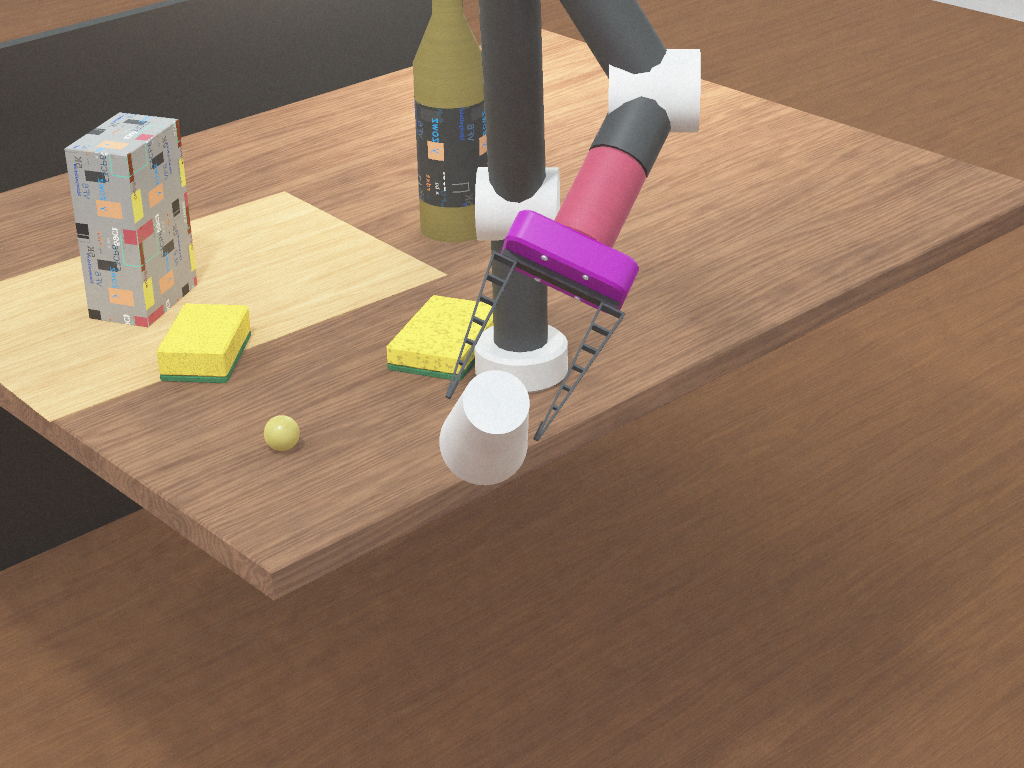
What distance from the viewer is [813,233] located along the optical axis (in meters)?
1.94

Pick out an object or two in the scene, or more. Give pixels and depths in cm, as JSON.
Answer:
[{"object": "sponge", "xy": [437, 338], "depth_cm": 169.1}, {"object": "ball", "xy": [281, 433], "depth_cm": 154.9}]

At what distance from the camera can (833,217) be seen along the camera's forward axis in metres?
1.98

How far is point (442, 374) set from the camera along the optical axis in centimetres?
167.3

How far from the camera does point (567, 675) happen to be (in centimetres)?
226.2

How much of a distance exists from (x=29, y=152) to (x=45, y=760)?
750mm

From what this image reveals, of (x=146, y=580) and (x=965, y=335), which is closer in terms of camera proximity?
(x=146, y=580)

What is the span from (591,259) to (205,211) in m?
0.79

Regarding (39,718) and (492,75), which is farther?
(39,718)

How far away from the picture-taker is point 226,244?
76.61 inches

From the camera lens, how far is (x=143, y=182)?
1.73 meters

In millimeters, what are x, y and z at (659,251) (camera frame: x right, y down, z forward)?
(154, -139, 1911)

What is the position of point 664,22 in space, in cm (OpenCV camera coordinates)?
(38.0, -90.0, 454.5)

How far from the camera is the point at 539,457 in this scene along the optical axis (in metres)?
1.58

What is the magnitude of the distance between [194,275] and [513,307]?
39.7 centimetres

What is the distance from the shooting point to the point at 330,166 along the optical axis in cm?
213.6

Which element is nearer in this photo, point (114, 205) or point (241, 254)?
point (114, 205)

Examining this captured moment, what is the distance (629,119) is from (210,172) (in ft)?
2.80
